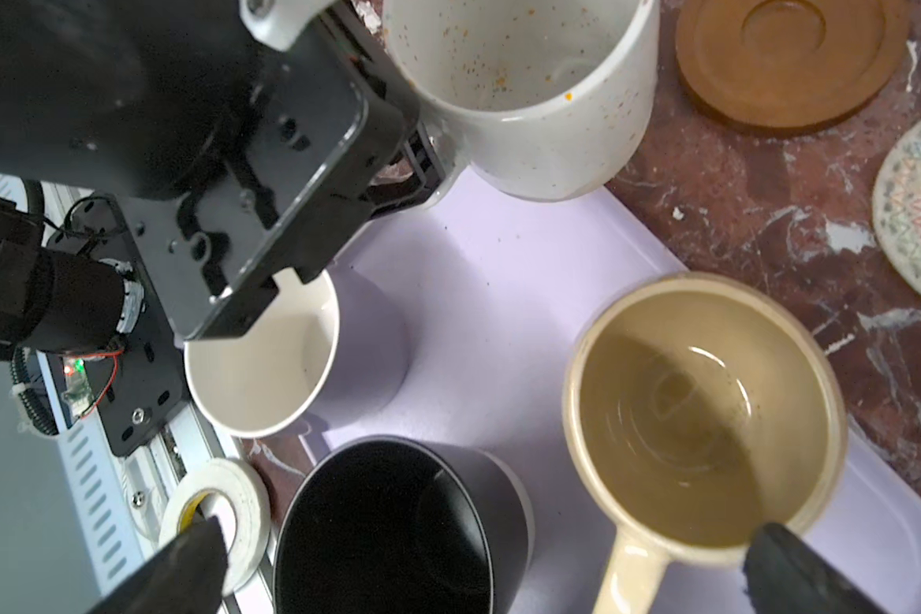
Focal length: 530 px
(1) From the camera's viewpoint, should the white mug seen at (521,13) be moved right or left to close the sideways gap to the beige mug seen at (705,407)?
A) left
B) right
Solution: B)
(2) With x counting up from the image's left edge, would assigning the white mug seen at (521,13)'s x to the beige mug seen at (705,407) by mistake give an x that is too large or too small?
A) too large
B) too small
Solution: B)
